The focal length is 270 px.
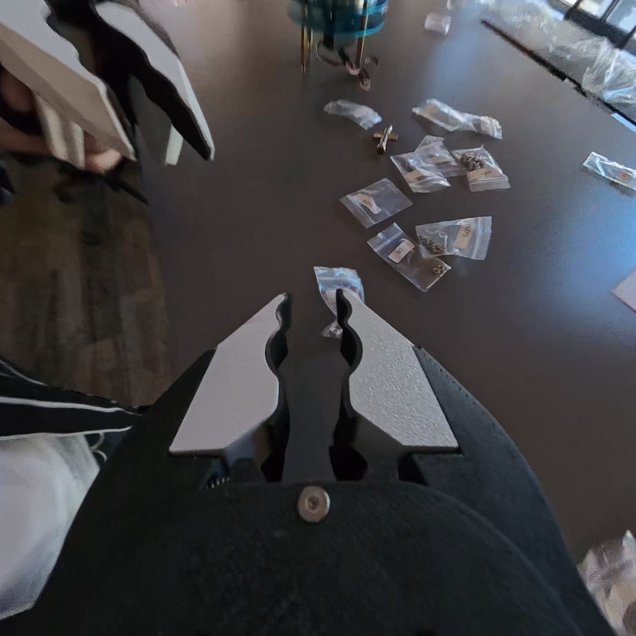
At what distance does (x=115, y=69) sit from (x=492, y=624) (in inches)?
10.41

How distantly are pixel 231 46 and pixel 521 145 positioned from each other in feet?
1.329

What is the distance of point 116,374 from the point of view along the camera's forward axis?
1.173 m

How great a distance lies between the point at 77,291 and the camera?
4.406 ft

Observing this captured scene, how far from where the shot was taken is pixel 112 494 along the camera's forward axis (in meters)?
0.055

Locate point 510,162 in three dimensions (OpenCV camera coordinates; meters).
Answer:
(0.214, -0.173, 0.297)

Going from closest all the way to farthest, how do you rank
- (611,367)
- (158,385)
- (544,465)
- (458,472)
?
1. (458,472)
2. (544,465)
3. (611,367)
4. (158,385)

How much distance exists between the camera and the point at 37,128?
5.74 inches

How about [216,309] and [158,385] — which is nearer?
[216,309]

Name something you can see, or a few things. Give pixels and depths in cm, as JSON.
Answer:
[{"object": "bag", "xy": [337, 279], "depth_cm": 21.2}, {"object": "cross wrench", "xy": [385, 139], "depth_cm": 28.9}, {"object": "blue round stand", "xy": [339, 20], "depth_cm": 29.7}]

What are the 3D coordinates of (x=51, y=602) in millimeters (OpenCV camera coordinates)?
(-42, 45, 42)

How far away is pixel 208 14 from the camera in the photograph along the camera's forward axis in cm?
41.3

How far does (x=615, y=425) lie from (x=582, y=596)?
0.676ft

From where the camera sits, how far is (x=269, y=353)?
0.305 ft

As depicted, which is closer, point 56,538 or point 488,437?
point 488,437

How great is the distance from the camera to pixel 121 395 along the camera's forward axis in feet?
3.732

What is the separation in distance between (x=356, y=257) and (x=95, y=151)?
20.0 centimetres

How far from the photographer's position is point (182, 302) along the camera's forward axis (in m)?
0.198
